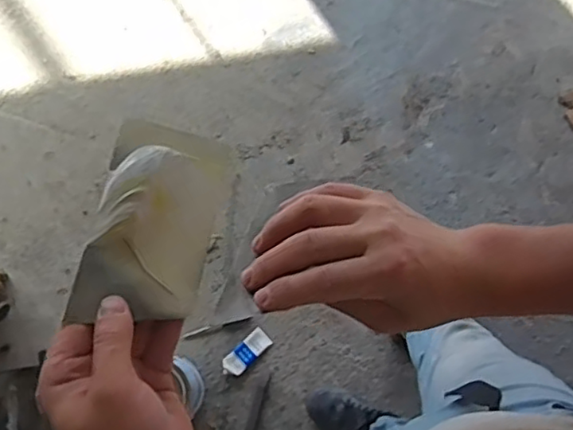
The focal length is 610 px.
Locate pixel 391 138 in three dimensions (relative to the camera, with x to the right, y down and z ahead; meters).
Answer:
(0.284, -0.209, 1.653)

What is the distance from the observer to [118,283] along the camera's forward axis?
0.376 metres

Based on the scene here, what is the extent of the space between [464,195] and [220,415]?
821mm

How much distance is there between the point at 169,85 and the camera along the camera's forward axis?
1708 millimetres

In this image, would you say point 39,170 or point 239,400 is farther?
point 39,170

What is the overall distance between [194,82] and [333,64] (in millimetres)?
393

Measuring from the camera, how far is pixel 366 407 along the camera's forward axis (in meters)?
1.447

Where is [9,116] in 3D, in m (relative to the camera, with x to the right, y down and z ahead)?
(-0.769, -0.273, 1.692)

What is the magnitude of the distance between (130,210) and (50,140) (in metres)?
1.423

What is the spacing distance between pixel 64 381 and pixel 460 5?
5.622ft

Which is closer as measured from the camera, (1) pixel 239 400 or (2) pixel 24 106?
(1) pixel 239 400

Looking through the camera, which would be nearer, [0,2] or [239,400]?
[239,400]

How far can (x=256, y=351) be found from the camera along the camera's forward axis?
1534 millimetres

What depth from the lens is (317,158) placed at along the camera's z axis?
1.570 m

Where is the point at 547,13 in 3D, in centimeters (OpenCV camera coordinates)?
(75.0, -58.1, 175.2)

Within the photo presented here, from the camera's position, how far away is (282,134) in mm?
1649

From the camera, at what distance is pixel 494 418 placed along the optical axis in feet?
1.532

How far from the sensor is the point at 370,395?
1541mm

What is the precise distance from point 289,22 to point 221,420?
1.093 metres

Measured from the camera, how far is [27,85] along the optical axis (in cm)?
170.6

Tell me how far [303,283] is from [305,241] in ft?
0.086
